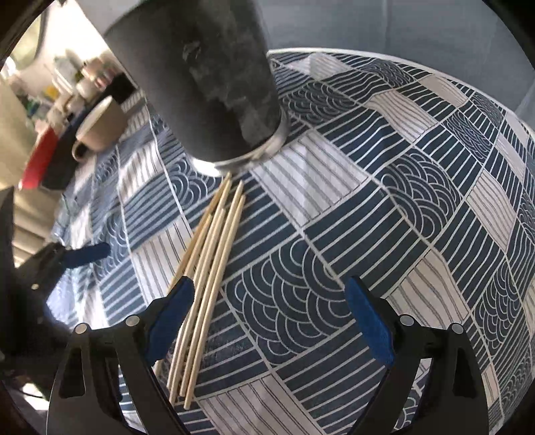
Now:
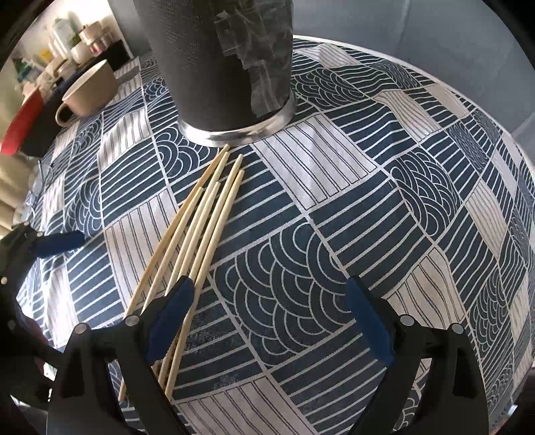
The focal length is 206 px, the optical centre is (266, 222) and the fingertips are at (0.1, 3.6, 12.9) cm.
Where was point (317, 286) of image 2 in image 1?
[313, 295]
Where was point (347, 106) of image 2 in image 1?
[337, 118]
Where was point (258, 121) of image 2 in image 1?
[254, 148]
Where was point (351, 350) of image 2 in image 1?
[349, 350]
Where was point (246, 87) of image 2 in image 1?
[236, 122]
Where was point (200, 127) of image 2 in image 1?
[204, 159]
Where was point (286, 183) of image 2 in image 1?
[282, 204]
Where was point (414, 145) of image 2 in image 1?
[407, 147]
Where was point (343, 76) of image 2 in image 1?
[334, 85]
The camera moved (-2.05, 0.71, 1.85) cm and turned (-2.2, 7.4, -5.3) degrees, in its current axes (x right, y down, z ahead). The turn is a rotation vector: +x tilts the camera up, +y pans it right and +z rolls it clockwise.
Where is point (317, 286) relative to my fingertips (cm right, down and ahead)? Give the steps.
Same point in image 1: (313, 295)
Lens distortion: small
Without the rotation = (313, 295) rotated by (2.2, -7.4, 5.3) degrees = (279, 288)
Parallax in x = 279 - 317 = -38 px
Pixels from centre = 279 - 266 = 13 px
Depth = (focal length * move right - pixels from centre * move ahead) / parallax = (206 * (-2.05) - 13 * 1.85) / (-38) = (-422.3 - 24.05) / (-38) = -446.35 / (-38) = 11.7 cm
Right of the camera ≈ 3.1 cm
Down from the camera ≈ 3.9 cm
From the fingertips = (right, down, depth) - fingertips = (3.1, 3.9, 11.7) - (0.1, 3.6, 12.9) = (3.0, 0.3, -1.2) cm
Is that point where the fingertips would close? maybe
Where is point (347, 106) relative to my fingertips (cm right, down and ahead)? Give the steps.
Same point in image 1: (337, 118)
Lens distortion: too large to triangulate
Depth ≈ 17.2 cm
Right of the camera ≈ 8.1 cm
Down from the camera ≈ -11.7 cm
From the fingertips = (right, down, depth) - fingertips = (8.1, -11.7, 17.2) - (0.1, 3.6, 12.9) = (8.0, -15.3, 4.3) cm
Is that point where the fingertips would close? no
